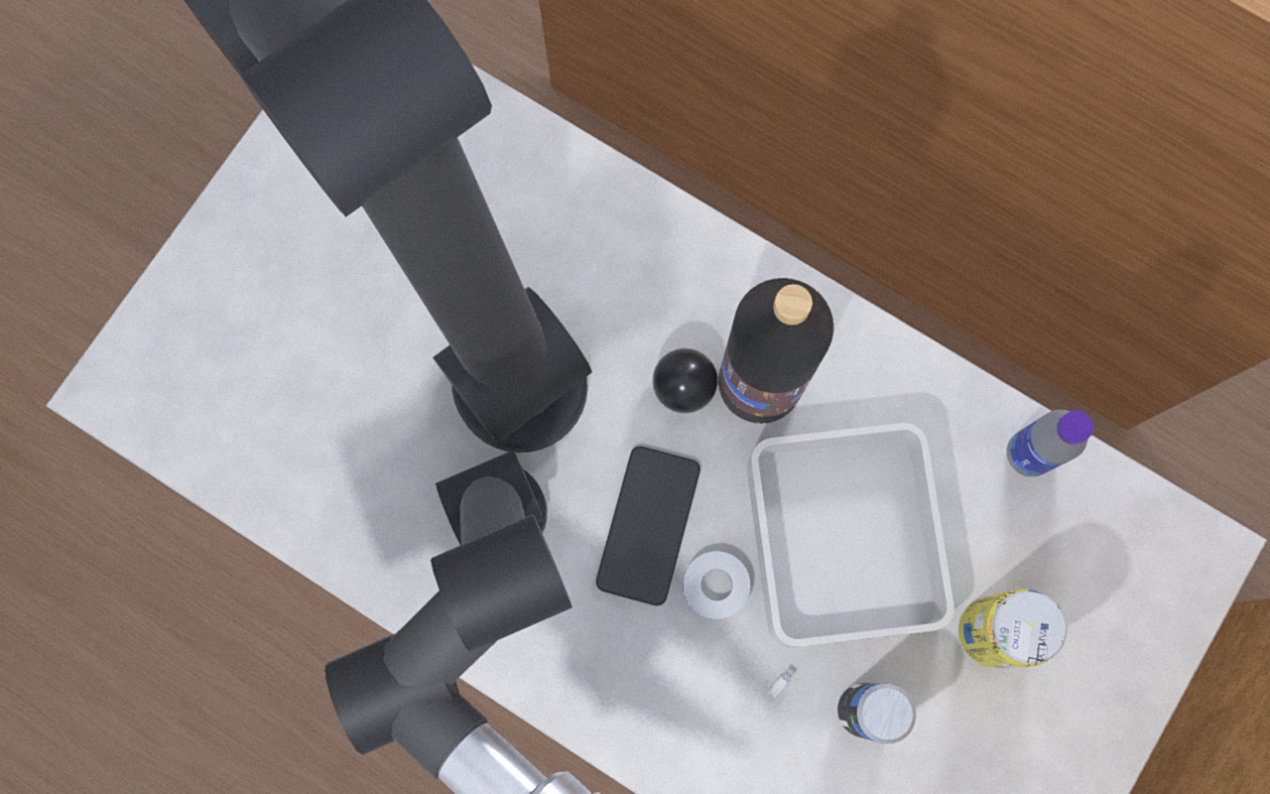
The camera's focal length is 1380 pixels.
The spot at pixel (38, 268) is at a depth of 2.38 m.
Looking at the phone @ (648, 526) and the spot at pixel (624, 143), what sits nearer the lens is the phone @ (648, 526).
The camera sees the ball @ (685, 380) at a depth of 1.36 m.
The bin @ (848, 535) appears at a camera distance of 1.40 m.
The image puts the spot at pixel (768, 541) at a depth of 1.34 m.
The extra depth of the spot at pixel (86, 505) over the spot at pixel (608, 593) is 0.91 m.
In the real scene, the phone @ (648, 526) and the ball @ (685, 380) are separated by 0.15 m, point to point.
The distance from the camera to the spot at pixel (227, 78) is 2.45 m.
